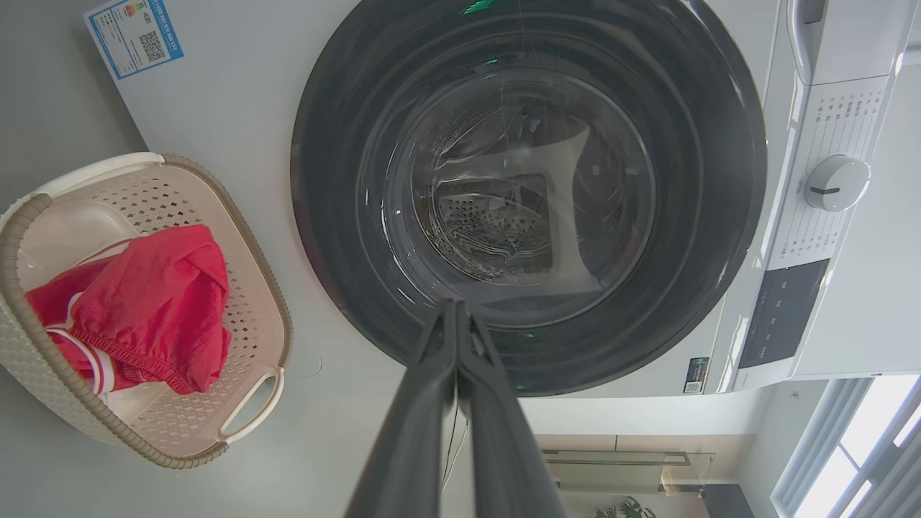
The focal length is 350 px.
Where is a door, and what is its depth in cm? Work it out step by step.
Pixel: (346, 144)
Endpoints: (293, 198), (761, 198)
Size in pixels = 761 - 293 = 468 px
Physical size ≈ 45.9 cm
Depth = focal length * physical size / size in pixels = 350 * 45.9 / 468 = 34.3 cm
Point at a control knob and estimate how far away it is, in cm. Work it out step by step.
Pixel: (835, 184)
Endpoints: (828, 211), (845, 155)
Size in pixels = sqrt((845 - 828)^2 + (211 - 155)^2) = 59 px
Physical size ≈ 5.3 cm
Depth = focal length * physical size / size in pixels = 350 * 5.3 / 59 = 31.4 cm
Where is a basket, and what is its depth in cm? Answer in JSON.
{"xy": [252, 288], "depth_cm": 44.3}
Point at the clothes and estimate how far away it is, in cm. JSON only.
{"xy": [152, 296], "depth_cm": 29.1}
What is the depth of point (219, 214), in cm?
38.7
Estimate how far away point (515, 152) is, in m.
0.40
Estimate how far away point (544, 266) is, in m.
0.45
